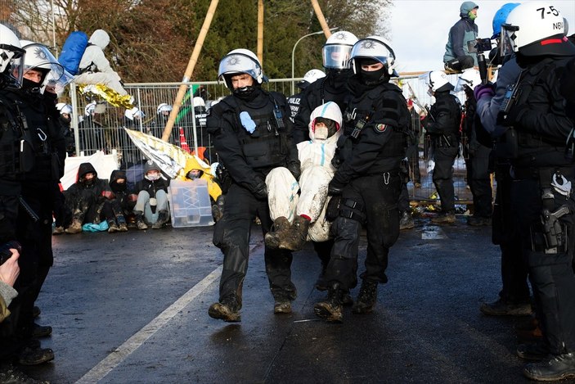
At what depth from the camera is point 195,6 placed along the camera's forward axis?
41.7 m

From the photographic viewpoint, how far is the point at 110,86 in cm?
1438

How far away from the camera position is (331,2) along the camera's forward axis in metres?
50.5

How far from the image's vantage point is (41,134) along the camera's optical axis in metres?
5.86

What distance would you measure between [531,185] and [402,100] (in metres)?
1.63

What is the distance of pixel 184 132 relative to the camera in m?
15.1

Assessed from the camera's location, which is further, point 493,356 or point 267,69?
point 267,69

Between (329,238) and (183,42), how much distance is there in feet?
104

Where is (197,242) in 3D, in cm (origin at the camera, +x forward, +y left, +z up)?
(1084, 123, -70)

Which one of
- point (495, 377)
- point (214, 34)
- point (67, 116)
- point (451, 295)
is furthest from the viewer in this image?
point (214, 34)

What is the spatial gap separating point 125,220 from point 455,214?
527 centimetres

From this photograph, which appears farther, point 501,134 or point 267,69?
point 267,69

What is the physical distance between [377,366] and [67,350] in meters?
2.30

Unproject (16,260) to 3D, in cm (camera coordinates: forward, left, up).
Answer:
(449, 154, -39)

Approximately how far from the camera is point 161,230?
40.4 feet

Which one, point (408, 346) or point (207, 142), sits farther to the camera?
point (207, 142)

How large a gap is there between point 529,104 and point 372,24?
48776mm

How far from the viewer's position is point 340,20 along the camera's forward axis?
51500 mm

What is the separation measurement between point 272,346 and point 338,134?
1991 mm

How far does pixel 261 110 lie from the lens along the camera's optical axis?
21.6 ft

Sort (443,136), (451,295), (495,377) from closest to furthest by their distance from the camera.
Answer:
(495,377), (451,295), (443,136)

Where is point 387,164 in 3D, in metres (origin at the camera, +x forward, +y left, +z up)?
(6.32, -0.80, 0.22)

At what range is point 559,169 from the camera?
5.00 meters
